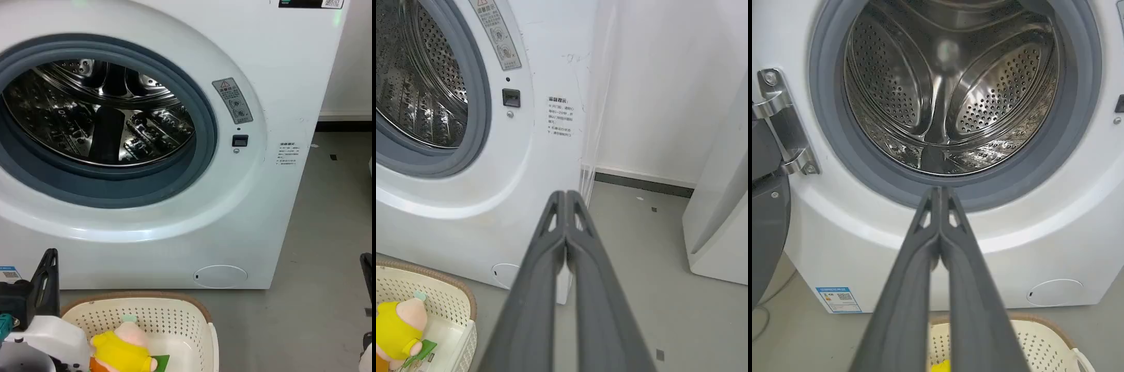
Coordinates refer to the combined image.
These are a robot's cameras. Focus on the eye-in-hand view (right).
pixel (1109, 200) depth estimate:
357 millimetres
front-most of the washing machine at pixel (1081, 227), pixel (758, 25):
pixel (758, 25)
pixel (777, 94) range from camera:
283 millimetres
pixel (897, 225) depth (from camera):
429 millimetres
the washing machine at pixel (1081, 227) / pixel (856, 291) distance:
439 millimetres
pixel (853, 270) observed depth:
474 millimetres
